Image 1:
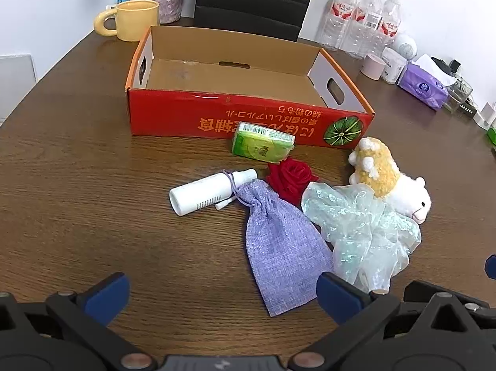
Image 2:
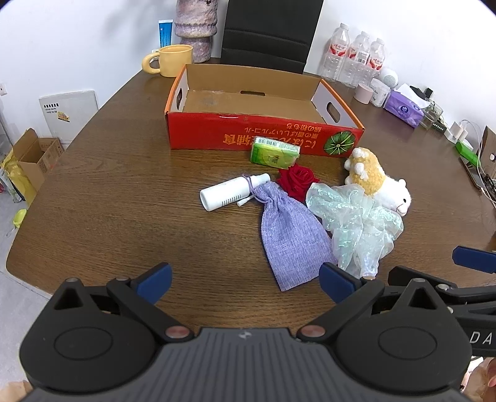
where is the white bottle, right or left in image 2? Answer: right
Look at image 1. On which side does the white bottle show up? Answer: right
